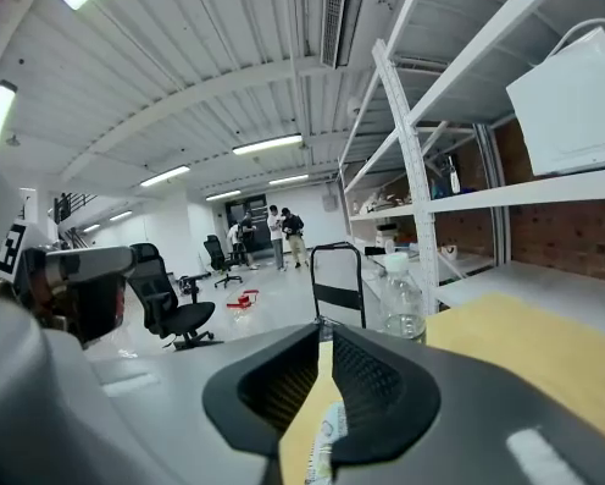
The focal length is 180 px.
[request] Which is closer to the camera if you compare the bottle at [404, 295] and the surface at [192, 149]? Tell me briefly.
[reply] The bottle at [404, 295] is closer.
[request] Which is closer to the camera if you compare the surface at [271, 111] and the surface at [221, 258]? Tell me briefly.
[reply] The surface at [271, 111] is closer.
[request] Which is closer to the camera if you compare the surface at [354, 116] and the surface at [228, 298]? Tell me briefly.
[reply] The surface at [354, 116] is closer.
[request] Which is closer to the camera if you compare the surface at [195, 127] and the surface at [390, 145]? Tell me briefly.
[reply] The surface at [390, 145] is closer.
